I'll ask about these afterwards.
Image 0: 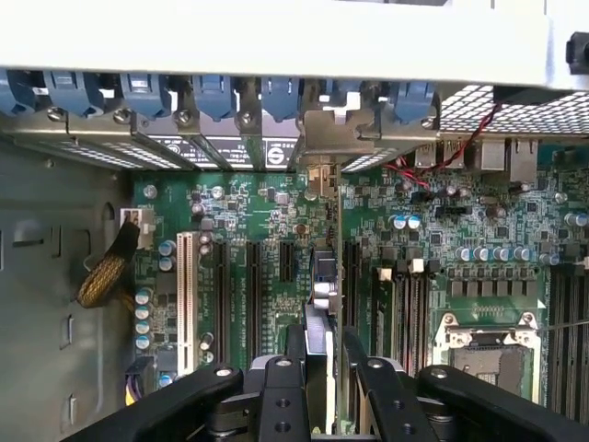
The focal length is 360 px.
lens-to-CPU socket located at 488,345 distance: 23.9 centimeters.
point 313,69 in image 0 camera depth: 7.8 centimeters.
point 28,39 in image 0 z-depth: 7.4 centimeters.
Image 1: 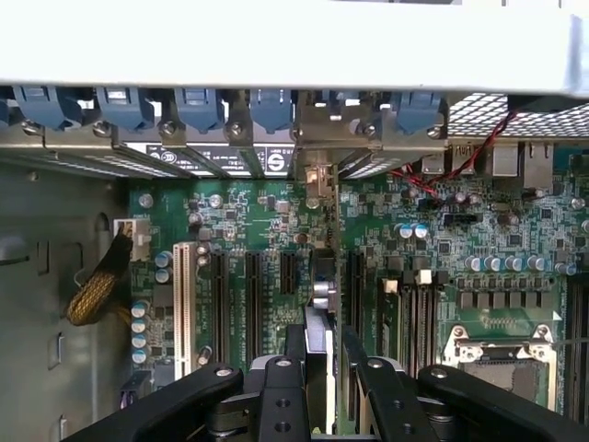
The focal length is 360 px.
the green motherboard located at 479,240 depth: 22.6 centimeters.
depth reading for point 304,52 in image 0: 7.8 centimeters.
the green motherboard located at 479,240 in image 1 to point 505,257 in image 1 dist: 2.1 centimeters.
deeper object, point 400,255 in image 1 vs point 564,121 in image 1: Point 400,255 in image 1.
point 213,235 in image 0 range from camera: 22.8 centimeters.
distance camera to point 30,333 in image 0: 14.2 centimeters.
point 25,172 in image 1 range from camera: 13.8 centimeters.
